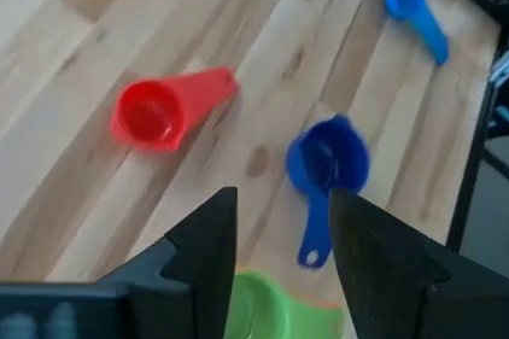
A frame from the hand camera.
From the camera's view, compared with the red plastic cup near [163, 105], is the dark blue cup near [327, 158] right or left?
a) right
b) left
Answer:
a) right
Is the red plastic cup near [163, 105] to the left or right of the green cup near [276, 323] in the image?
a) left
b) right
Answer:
a) left
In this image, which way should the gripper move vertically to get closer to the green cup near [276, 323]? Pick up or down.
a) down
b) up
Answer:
a) down
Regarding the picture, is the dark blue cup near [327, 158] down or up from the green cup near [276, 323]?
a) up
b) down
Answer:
a) up
